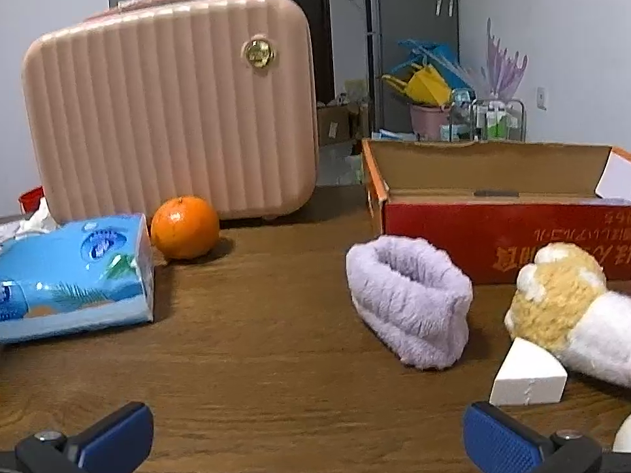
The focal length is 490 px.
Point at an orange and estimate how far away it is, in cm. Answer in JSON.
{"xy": [183, 230], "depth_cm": 42.3}
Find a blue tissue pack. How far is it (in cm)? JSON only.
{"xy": [85, 275], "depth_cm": 32.4}
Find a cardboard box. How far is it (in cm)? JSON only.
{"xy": [488, 204], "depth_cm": 33.7}
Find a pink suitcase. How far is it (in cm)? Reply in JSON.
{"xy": [168, 95], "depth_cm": 43.6}
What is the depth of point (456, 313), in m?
0.272
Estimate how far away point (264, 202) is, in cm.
49.3
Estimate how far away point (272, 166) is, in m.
0.475
